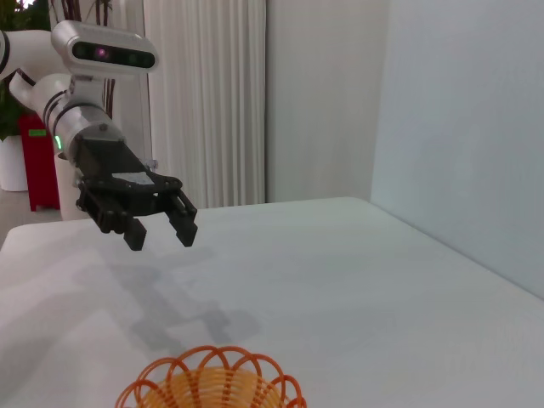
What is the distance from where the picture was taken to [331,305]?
1.847 feet

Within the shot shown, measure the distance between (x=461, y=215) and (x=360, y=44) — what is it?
443 millimetres

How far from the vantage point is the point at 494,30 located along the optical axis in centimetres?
64.8

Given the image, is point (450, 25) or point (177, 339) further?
point (450, 25)

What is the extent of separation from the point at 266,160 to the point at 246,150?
7.3 centimetres

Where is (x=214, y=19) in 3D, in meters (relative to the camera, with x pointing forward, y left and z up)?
(1.463, 0.177, 0.525)

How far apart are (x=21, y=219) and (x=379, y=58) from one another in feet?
7.29

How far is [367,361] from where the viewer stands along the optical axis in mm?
462

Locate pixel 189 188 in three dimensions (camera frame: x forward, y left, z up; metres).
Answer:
(1.657, 0.284, 0.054)

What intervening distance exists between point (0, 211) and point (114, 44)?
99.75 inches

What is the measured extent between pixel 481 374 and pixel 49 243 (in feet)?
1.91

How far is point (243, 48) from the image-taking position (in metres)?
1.50

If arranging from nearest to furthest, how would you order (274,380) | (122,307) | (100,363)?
(274,380)
(100,363)
(122,307)

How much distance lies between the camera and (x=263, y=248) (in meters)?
0.72

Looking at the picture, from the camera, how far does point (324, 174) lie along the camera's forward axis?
3.982 feet

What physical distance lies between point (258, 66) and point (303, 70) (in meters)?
0.27

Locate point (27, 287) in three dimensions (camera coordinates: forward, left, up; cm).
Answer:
(59.9, 28.8, -9.5)

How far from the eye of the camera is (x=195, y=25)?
4.818ft

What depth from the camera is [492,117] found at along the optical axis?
659mm

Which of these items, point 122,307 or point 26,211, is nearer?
point 122,307

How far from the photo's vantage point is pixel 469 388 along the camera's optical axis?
0.43 meters

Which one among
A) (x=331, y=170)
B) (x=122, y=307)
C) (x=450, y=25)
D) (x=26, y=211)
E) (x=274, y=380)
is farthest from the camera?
(x=26, y=211)

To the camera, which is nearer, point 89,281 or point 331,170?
point 89,281
